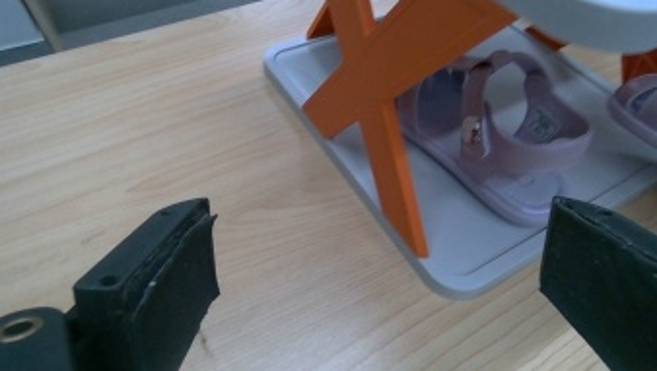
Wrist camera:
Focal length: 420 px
more distant: the spot at 335,121 or the spot at 148,72: spot at 148,72
the spot at 4,4 camera range (m): 1.183
far object the spot at 135,113 vs the spot at 335,309: spot at 135,113
the spot at 4,4–the spot at 135,113 distance (m): 1.225
3D distance between the spot at 335,121 and the spot at 335,309 (m): 0.116
